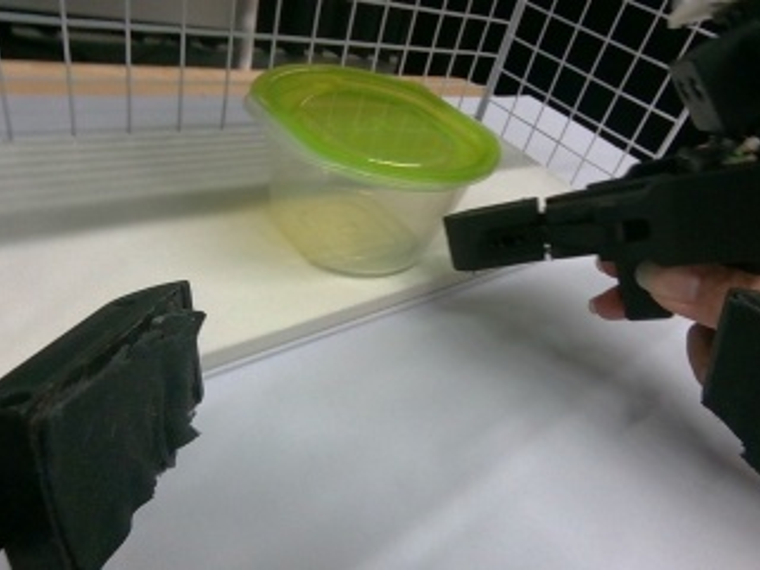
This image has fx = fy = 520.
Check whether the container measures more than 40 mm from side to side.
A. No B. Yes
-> B.
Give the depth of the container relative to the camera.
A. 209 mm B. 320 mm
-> A.
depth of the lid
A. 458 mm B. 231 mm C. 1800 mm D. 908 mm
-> B.
